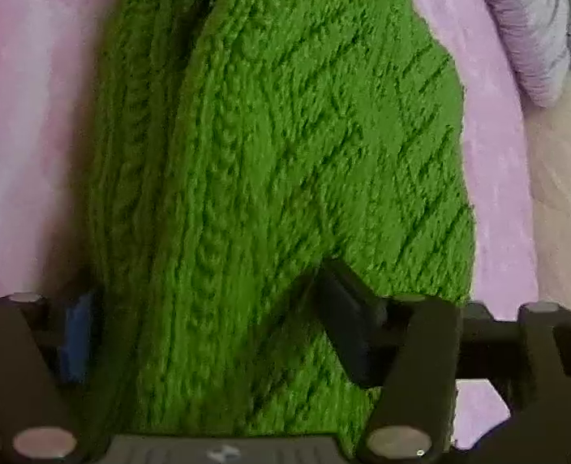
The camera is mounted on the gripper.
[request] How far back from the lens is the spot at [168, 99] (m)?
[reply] 0.137
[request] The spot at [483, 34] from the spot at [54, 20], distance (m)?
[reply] 0.963
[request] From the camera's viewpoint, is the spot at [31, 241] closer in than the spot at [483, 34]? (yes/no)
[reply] yes
